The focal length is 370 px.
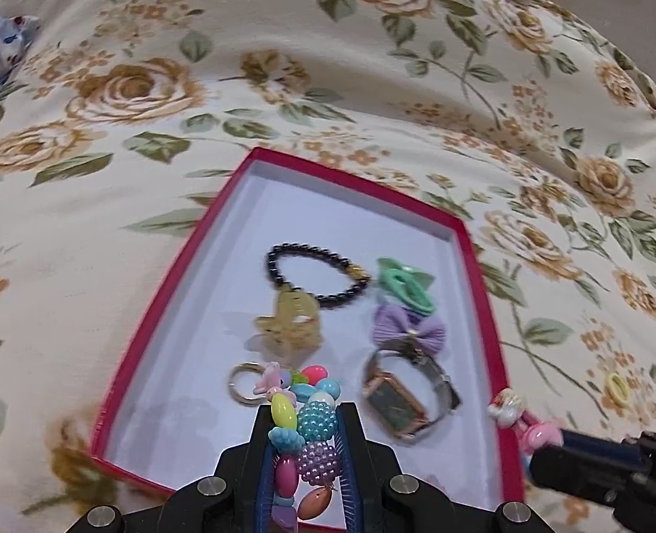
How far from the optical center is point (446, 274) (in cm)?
31.6

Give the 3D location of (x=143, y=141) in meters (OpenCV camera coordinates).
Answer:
(-0.204, -0.150, 0.366)

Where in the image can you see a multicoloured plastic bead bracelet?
(301, 433)

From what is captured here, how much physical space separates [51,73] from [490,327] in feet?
2.005

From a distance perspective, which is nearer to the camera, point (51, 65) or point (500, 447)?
point (500, 447)

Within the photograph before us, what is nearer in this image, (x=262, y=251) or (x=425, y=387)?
(x=425, y=387)

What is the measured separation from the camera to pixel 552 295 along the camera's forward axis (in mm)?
349

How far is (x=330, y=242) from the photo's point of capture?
29.4 centimetres

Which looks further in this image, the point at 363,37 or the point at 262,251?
the point at 363,37

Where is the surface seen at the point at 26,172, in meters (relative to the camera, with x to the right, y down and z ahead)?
(-0.317, -0.117, 0.288)

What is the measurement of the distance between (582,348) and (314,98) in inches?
18.45

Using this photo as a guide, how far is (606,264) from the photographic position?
0.475 meters

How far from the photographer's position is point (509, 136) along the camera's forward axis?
1.875 ft

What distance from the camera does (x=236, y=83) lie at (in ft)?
1.493

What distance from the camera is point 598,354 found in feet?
1.000

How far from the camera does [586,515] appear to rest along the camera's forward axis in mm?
160

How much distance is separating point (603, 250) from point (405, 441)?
57.5 centimetres

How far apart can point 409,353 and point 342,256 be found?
94 mm
